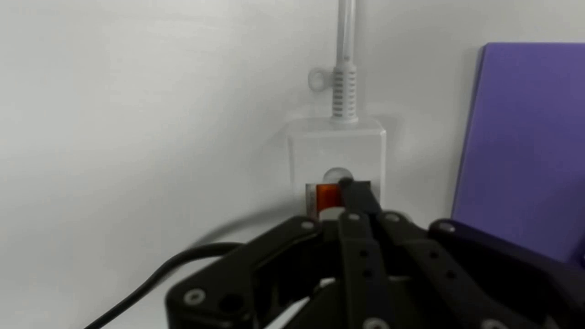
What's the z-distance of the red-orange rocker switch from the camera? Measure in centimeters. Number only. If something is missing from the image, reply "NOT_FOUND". 16.6
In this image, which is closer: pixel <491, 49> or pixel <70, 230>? pixel <491, 49>
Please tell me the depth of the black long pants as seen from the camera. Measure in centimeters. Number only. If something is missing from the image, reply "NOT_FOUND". NOT_FOUND
